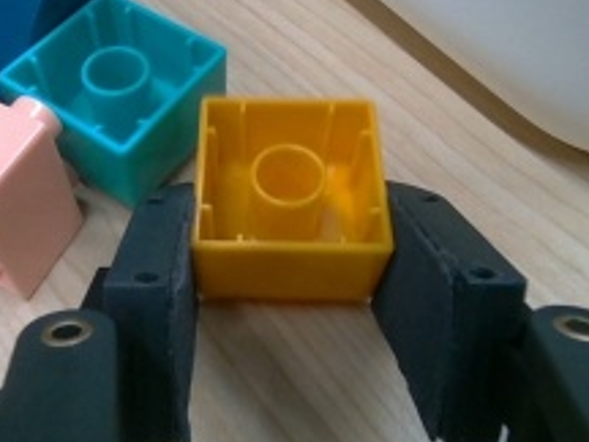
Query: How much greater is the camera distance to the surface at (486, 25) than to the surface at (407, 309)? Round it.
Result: 4 cm
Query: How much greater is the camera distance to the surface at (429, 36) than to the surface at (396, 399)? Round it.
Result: 3 cm
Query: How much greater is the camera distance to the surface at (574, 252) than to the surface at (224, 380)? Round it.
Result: 2 cm
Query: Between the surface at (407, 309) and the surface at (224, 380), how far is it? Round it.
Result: 4 cm
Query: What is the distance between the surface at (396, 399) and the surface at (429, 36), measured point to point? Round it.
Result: 8 cm
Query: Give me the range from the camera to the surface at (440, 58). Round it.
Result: 15 cm
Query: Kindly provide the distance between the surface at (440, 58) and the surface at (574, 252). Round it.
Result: 6 cm
